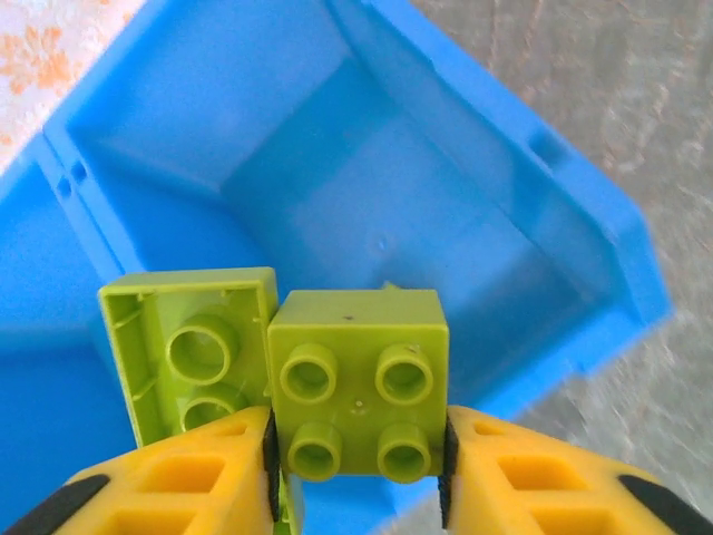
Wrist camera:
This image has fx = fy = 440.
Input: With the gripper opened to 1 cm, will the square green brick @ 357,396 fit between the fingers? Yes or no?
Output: no
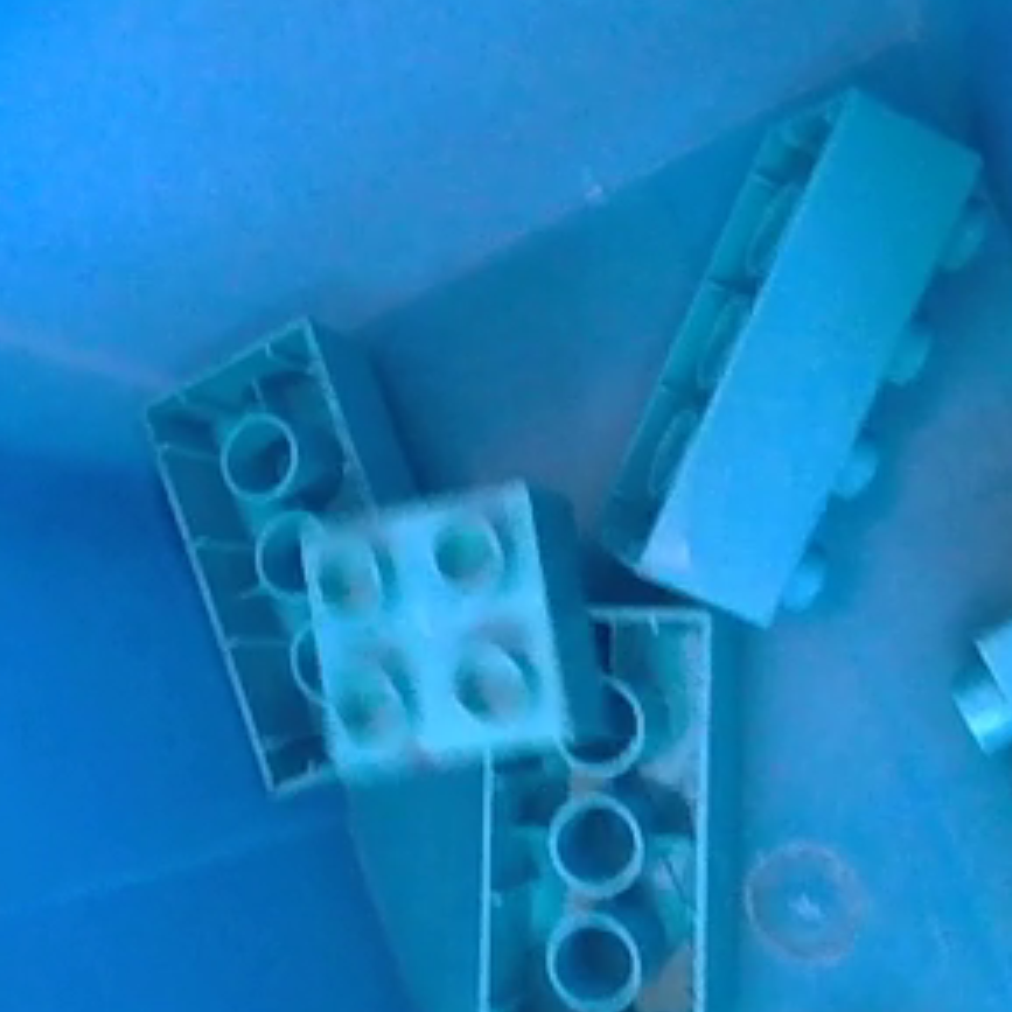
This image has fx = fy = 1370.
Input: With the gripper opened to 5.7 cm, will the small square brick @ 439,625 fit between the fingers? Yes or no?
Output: yes
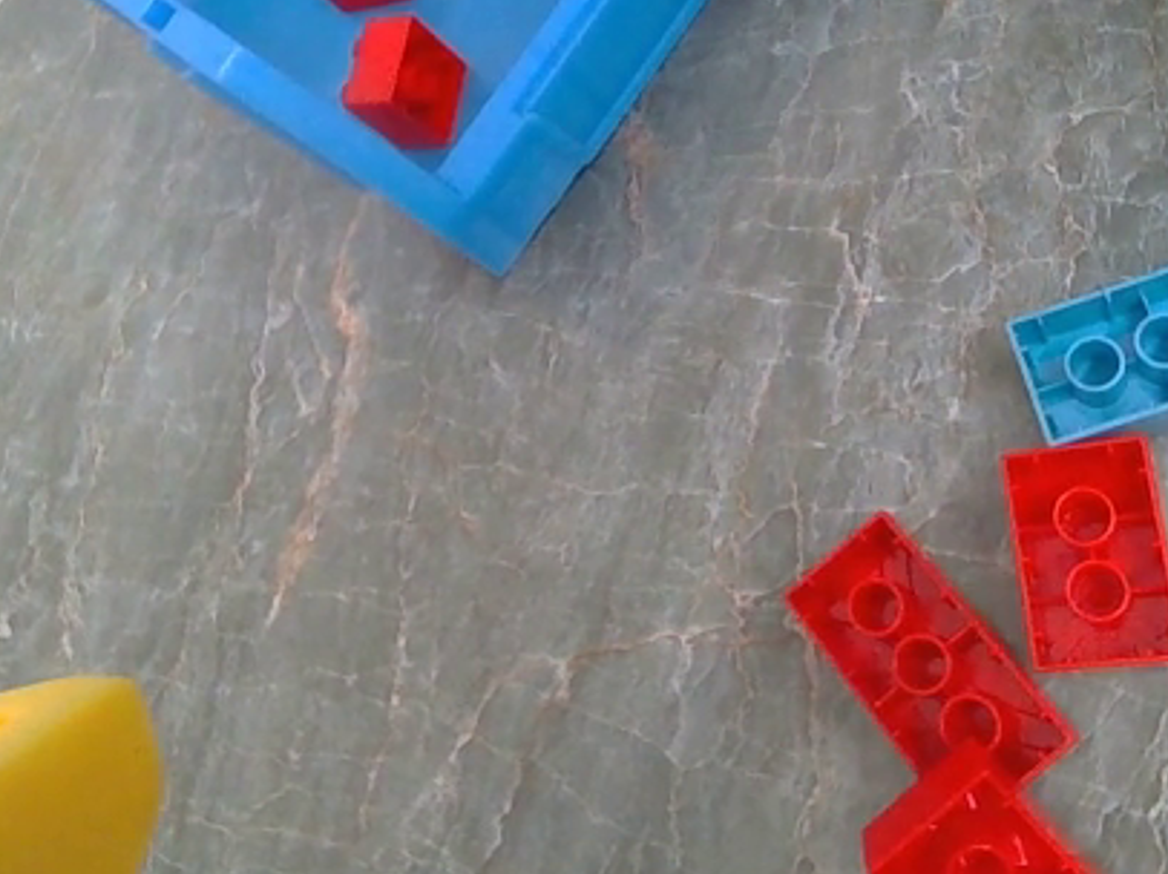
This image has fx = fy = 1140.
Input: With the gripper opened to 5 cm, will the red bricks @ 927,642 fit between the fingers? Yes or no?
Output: yes
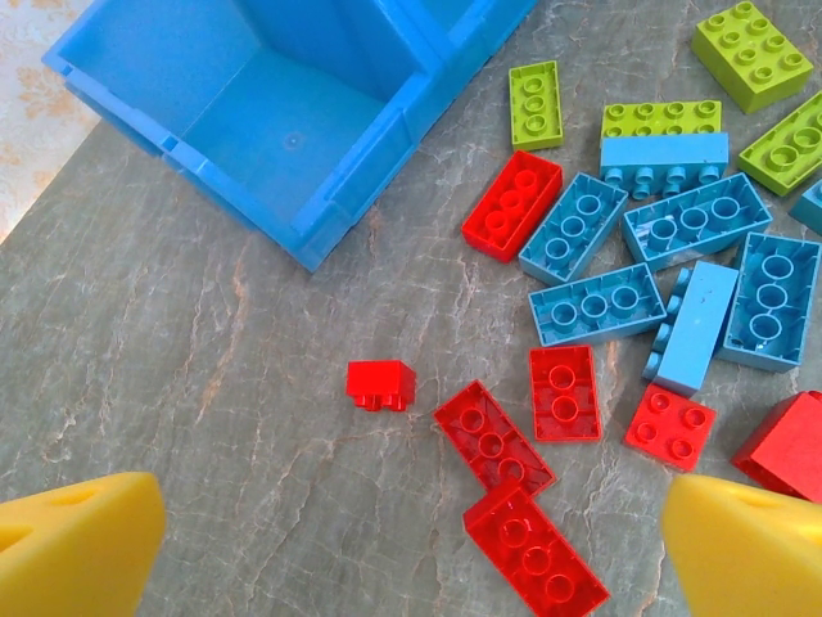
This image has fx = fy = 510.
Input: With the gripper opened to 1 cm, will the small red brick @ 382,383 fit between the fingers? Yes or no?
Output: no
